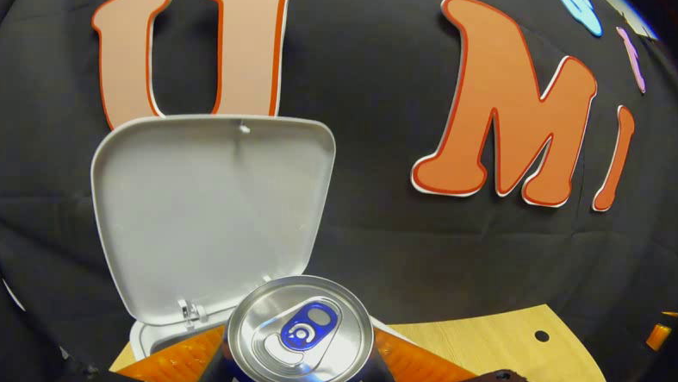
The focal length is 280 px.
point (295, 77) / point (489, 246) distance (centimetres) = 43.4
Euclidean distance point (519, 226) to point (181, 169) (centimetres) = 51.5
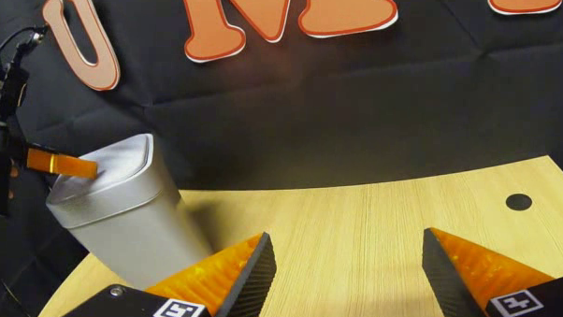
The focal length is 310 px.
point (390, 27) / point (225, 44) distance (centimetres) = 28.6
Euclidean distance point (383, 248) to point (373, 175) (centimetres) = 20.1
